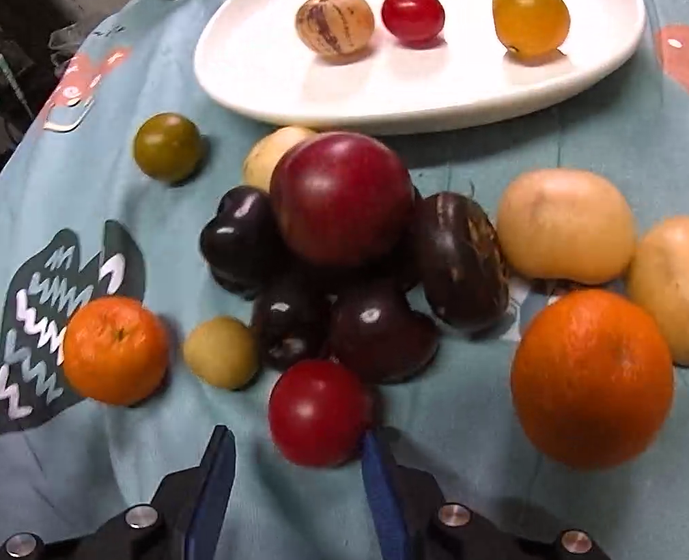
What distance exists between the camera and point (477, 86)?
0.17 m

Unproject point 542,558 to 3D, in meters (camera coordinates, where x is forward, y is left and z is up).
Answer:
(0.063, -0.041, -0.052)

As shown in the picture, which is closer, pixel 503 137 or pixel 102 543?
pixel 102 543

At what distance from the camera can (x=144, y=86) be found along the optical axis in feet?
0.90

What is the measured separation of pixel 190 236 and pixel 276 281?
0.09 m

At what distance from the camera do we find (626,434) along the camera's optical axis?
7.6cm

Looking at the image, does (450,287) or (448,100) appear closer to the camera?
(450,287)

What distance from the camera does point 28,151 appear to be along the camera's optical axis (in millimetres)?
331

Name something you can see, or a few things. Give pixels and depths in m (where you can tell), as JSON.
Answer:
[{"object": "white plate", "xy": [606, 48]}, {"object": "small red fruit", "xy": [319, 412], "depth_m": 0.108}]

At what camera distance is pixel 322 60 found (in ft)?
0.69

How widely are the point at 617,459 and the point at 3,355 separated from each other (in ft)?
0.95

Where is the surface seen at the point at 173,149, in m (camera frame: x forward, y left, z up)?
(0.194, 0.084, 0.069)

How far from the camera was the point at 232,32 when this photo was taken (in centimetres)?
23.5

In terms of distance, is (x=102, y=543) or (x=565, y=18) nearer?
(x=102, y=543)

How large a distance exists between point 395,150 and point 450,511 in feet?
0.46

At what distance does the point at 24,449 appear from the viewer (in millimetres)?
163

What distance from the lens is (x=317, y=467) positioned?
4.37 inches

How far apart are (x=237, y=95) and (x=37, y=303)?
0.18 metres
